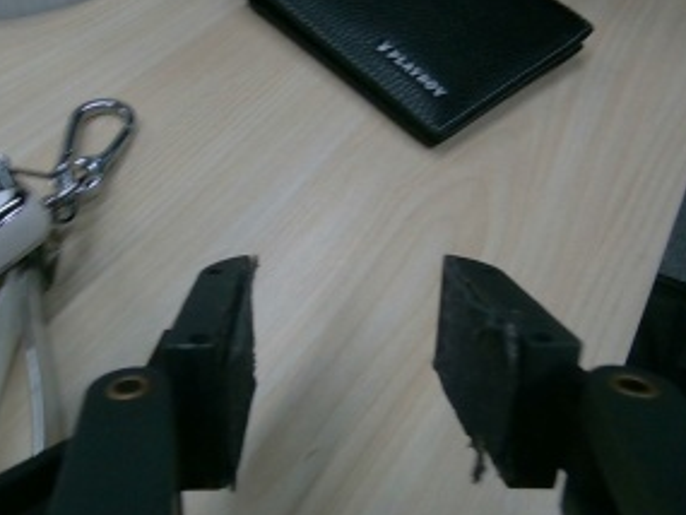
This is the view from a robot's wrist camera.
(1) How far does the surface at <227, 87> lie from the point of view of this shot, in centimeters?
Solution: 20 centimeters
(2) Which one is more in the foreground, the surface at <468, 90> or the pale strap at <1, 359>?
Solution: the pale strap at <1, 359>
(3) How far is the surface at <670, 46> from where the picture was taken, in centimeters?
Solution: 26 centimeters
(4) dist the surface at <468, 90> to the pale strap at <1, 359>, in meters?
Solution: 0.18 meters
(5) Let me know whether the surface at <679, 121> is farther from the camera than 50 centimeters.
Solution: no
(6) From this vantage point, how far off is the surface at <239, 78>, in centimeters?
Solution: 21 centimeters
